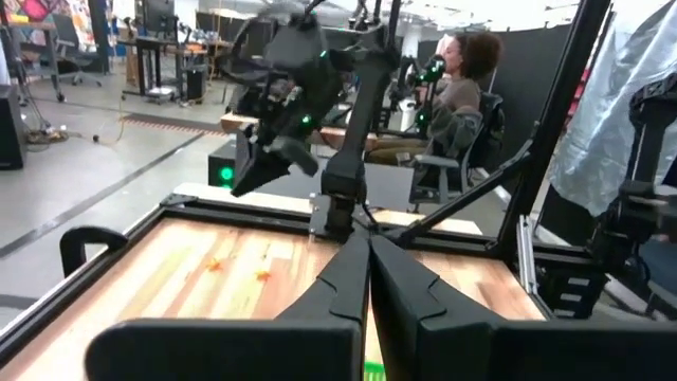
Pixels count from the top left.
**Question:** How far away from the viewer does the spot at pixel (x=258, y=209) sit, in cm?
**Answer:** Around 77.4 cm.

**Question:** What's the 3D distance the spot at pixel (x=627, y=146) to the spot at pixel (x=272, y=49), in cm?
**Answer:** Somewhere around 260.4 cm.

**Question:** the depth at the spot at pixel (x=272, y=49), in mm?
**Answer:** 393 mm, roughly.

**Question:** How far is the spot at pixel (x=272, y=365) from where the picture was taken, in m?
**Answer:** Around 0.035 m.

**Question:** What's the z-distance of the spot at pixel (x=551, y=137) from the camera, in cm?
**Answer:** 63.7 cm.

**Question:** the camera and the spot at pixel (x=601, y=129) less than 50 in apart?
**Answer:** no

